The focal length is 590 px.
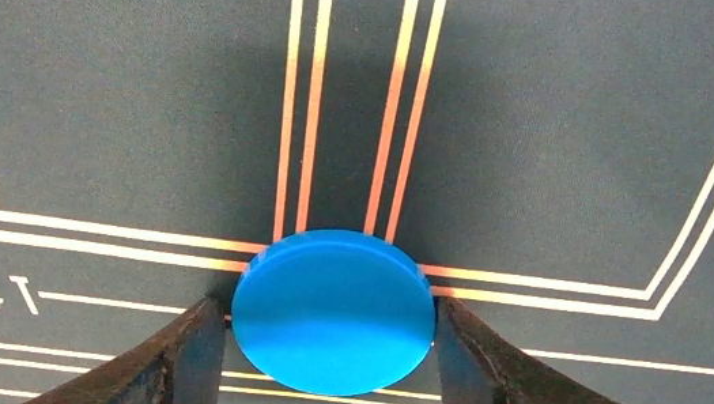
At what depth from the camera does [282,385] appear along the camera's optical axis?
0.16 meters

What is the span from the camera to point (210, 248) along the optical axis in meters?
0.14

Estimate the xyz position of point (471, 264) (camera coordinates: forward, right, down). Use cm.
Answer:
(14.1, 2.7, 1.5)

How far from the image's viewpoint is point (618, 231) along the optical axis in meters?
0.14

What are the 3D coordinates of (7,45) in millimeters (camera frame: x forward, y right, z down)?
(115, -68, -30)

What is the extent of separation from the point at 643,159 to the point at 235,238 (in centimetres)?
9.2

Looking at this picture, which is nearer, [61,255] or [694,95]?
[694,95]

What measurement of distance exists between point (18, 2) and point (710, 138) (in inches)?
5.49

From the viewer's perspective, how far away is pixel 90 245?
0.14 metres

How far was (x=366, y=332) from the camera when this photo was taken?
14.2 cm

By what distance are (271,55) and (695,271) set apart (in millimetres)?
111

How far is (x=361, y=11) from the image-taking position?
0.364 feet

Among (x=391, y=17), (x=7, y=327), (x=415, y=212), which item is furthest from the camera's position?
(x=7, y=327)

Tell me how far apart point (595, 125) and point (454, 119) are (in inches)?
1.14

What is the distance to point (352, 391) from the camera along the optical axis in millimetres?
152

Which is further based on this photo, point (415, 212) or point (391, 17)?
point (415, 212)

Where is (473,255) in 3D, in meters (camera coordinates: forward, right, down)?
(0.139, 0.028, 0.013)

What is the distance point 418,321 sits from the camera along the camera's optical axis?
0.463 ft

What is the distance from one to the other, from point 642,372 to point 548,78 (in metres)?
0.09

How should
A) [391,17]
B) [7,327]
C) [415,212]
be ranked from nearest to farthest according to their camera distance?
[391,17] < [415,212] < [7,327]

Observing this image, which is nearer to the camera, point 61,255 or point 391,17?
point 391,17

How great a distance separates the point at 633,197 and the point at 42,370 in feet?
0.53

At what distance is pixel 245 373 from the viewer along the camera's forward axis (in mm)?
161
